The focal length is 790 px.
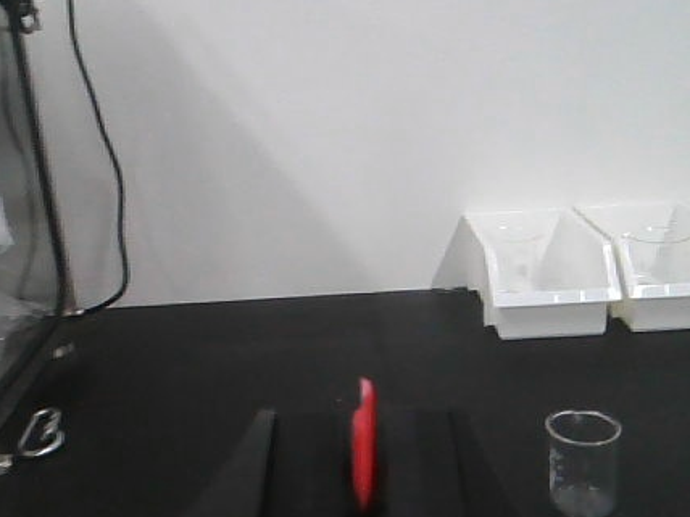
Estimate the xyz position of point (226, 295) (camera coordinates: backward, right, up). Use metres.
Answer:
(-1.166, -0.173, -0.054)

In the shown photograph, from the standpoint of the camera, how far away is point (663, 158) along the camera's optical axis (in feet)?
3.67

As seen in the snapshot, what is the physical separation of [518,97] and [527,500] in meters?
0.61

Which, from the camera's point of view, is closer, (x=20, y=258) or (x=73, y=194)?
(x=20, y=258)

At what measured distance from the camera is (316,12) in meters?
1.05

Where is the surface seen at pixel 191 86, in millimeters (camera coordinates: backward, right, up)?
(-1077, -207, 232)

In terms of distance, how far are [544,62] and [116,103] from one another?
0.58 meters

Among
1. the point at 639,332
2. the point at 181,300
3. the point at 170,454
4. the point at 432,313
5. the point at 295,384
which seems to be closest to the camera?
the point at 170,454

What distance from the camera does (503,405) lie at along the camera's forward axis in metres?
0.82

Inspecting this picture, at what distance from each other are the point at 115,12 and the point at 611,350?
2.480 feet

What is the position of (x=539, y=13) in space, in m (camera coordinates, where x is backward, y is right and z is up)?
(-1.058, 0.258, 0.326)

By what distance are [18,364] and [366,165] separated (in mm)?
520

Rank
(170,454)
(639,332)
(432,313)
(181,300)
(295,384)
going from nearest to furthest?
1. (170,454)
2. (295,384)
3. (639,332)
4. (432,313)
5. (181,300)

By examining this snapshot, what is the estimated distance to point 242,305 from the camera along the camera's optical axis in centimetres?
114.2

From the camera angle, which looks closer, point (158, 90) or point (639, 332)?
point (639, 332)

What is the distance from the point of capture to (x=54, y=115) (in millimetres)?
1080

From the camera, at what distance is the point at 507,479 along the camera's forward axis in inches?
27.10

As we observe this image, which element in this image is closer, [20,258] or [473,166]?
[20,258]

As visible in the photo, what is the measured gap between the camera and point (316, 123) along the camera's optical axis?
1095mm

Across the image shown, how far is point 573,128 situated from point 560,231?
0.474 ft

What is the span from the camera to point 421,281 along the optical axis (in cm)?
116.7

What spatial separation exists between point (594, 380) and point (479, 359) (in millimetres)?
131

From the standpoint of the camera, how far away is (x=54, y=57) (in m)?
1.06
